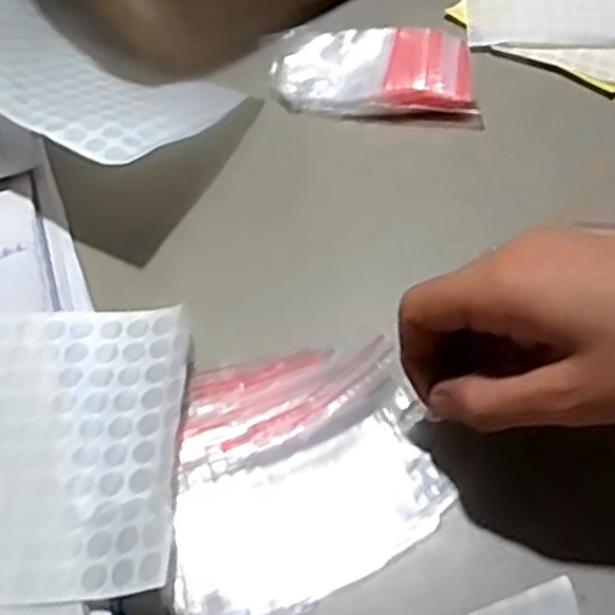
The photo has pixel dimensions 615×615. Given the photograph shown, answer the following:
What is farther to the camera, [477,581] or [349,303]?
[349,303]

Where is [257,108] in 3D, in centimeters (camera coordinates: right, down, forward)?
(-2.8, -11.4, 47.7)

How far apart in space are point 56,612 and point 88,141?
0.665 feet

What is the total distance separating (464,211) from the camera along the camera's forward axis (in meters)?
0.428

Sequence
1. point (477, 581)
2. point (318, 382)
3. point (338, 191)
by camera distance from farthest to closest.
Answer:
point (338, 191) → point (318, 382) → point (477, 581)

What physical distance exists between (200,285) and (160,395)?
69mm

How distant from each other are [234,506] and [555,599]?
126 mm

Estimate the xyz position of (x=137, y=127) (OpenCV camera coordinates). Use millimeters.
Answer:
(-84, -90, 420)

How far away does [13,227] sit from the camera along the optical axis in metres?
0.428

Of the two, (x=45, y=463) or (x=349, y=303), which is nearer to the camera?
(x=45, y=463)

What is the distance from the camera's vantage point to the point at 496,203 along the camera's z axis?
0.433m

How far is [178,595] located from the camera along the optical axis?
1.100 ft

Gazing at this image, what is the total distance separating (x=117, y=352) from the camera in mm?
388

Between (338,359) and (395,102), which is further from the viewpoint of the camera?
(395,102)

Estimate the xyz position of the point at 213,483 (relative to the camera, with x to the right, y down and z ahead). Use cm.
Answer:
(-3.6, 6.8, 34.7)

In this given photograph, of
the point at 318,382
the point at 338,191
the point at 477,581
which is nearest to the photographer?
the point at 477,581

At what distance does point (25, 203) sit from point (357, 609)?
252mm

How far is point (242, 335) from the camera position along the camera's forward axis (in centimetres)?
40.2

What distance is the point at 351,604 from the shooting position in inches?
13.01

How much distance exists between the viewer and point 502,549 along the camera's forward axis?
13.20 inches

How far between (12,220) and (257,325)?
5.30 inches

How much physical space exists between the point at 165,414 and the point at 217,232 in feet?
0.368

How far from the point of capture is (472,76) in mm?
468
